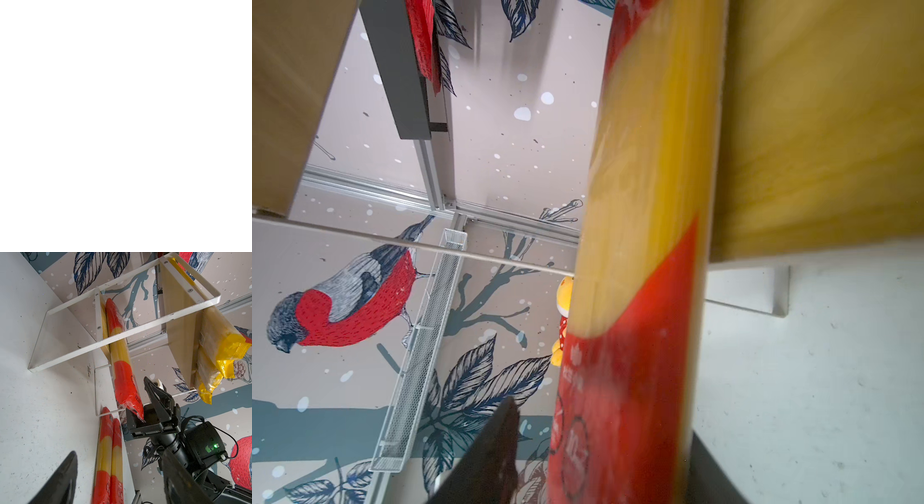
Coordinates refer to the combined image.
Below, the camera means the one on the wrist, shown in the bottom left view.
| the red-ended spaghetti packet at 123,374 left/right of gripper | right |
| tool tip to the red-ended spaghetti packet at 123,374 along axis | 16.5 centimeters |
